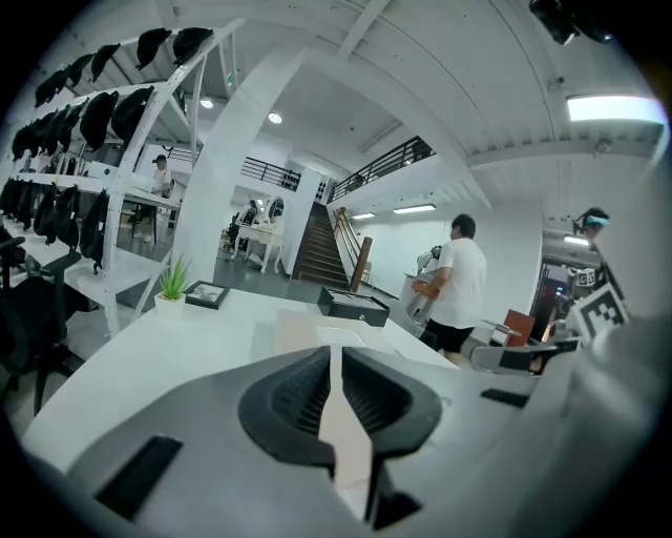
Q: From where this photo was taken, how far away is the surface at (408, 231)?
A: 386.2 centimeters
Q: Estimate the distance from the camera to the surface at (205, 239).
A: 82.7 centimeters
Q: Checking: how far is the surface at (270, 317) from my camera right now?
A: 42.0 centimeters
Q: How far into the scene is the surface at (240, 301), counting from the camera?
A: 45.6 centimeters
